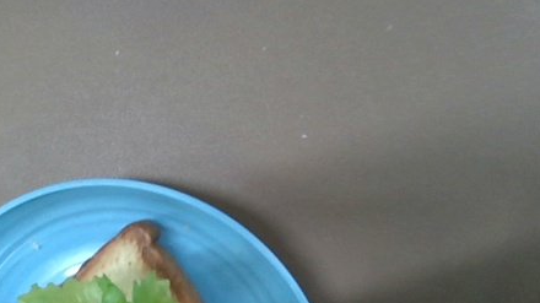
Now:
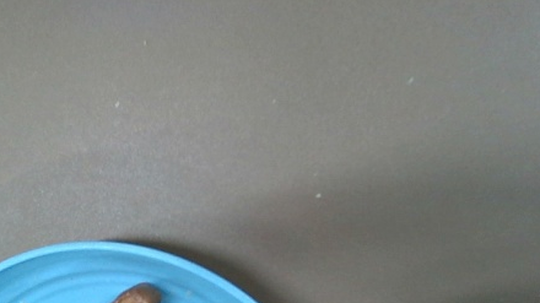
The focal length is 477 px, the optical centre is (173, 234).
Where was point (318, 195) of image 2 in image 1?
[304, 136]
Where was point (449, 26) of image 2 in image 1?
out of view
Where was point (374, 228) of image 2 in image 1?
[355, 166]
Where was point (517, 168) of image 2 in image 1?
[484, 108]
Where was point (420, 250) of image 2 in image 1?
[396, 185]
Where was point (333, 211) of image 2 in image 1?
[317, 151]
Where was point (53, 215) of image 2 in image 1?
[58, 159]
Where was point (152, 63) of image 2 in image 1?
[150, 12]
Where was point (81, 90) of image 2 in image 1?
[82, 39]
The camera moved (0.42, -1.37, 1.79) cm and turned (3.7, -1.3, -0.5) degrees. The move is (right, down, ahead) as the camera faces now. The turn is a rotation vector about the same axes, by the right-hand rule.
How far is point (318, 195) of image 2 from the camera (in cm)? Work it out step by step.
In image 1: (304, 136)
Lens distortion: small
Without the rotation = (304, 136) rotated by (-3.7, 1.3, 0.5) degrees = (315, 168)
Disparity in y = 168 - 195 = -27 px
Pixels from centre = 168 - 234 = -66 px
Depth = (focal length * move down - pixels from centre * move ahead) / disparity = (477 * (-1.37) - (-66) * 1.79) / (-27) = (-653.49 - (-118.14)) / (-27) = -535.35 / (-27) = 19.8 cm
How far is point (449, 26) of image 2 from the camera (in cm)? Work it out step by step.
In image 1: out of view, so can't triangulate
Depth: about 18.0 cm
